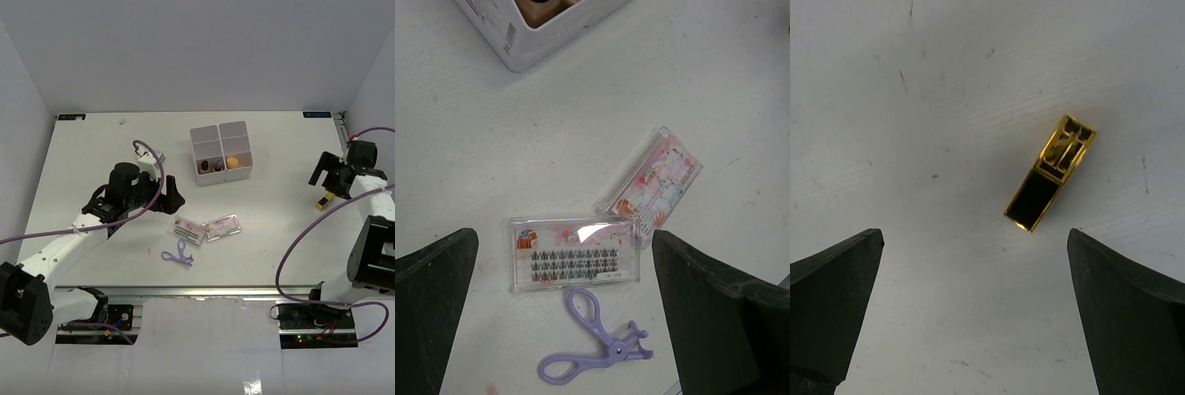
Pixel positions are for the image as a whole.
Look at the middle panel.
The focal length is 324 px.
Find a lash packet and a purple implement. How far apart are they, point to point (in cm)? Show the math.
Lash packet: pixel (574, 253), depth ~ 29.4 cm
Purple implement: pixel (618, 351), depth ~ 29.1 cm
Difference across the image ~ 9.7 cm
Depth difference = 29.4 - 29.1 = 0.3 cm
Straight-line distance = sqrt(difference across the image**2 + depth difference**2) = sqrt(9.7**2 + 0.3**2) = 9.7 cm
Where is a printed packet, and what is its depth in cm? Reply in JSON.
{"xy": [652, 187], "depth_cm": 32.3}
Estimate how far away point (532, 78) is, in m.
0.307
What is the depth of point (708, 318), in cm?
8.8
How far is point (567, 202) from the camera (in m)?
0.305
